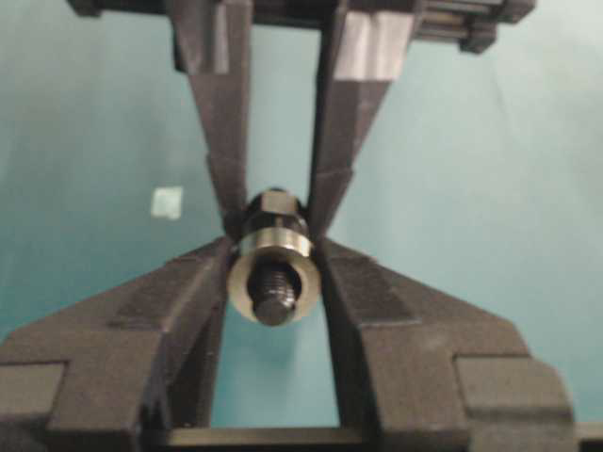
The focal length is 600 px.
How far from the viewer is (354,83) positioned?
14.1 centimetres

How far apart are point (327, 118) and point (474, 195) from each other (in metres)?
0.148

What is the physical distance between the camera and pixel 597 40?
0.363 meters

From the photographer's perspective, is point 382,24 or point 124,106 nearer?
point 382,24

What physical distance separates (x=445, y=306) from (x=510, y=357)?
17mm

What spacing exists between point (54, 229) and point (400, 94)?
0.567 ft

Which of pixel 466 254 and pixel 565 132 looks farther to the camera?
pixel 565 132

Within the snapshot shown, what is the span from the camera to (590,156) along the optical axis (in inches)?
11.90

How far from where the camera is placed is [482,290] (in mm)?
246

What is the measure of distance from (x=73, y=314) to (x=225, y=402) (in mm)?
127

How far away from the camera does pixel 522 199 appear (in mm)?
275

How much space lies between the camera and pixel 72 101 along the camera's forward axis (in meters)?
0.252

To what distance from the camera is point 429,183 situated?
268 millimetres

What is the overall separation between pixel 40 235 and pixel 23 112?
0.193 ft

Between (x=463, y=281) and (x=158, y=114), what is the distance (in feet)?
0.480

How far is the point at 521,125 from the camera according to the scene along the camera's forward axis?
303mm

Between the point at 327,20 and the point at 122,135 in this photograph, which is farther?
the point at 122,135

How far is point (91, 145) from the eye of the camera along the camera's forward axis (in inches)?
9.53

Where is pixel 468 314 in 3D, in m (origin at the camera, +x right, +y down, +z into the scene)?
(0.026, 0.014, 0.089)

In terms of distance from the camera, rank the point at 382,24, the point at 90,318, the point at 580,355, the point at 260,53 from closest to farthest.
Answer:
the point at 90,318, the point at 382,24, the point at 580,355, the point at 260,53

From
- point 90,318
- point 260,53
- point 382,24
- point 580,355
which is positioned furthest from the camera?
point 260,53

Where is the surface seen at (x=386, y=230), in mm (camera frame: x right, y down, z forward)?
(40, 3, 250)

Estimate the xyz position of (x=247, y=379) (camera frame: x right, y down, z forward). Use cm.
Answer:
(-1.5, 5.6, 21.4)
